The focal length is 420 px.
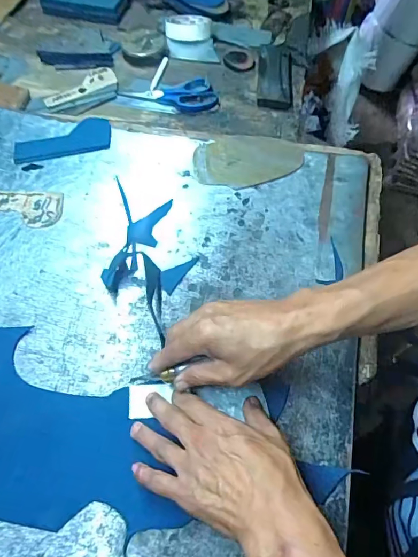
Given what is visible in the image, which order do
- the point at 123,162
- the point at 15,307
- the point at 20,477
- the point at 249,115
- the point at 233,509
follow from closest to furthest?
the point at 233,509
the point at 20,477
the point at 15,307
the point at 123,162
the point at 249,115

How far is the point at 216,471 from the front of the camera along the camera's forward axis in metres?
0.31

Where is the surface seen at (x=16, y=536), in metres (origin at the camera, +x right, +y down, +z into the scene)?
(-0.163, 0.220, 0.353)

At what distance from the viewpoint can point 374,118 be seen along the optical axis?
2.07 m

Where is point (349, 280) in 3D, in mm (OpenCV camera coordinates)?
(118, 2, 347)

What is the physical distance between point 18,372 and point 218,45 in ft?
2.16

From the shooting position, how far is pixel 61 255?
1.626 ft

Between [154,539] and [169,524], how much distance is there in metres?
0.02

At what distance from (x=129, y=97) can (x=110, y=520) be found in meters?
0.59

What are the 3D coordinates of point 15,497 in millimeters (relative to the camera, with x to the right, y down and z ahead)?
(-172, 195, 368)

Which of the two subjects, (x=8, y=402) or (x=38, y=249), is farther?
(x=38, y=249)

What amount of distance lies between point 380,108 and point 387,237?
0.78 meters

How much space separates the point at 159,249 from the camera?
19.66 inches

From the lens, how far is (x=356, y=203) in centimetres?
52.4

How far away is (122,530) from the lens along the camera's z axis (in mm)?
356

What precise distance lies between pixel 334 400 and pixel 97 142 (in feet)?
1.49

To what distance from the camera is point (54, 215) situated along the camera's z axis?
0.53 metres

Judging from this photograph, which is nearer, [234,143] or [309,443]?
[309,443]

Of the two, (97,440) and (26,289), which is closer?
(97,440)

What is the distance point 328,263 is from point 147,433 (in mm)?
272

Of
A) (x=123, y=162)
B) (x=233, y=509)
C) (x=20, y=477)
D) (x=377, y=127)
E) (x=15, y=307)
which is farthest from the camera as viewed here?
(x=377, y=127)

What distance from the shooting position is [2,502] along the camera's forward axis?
366 millimetres

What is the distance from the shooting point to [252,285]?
1.553ft
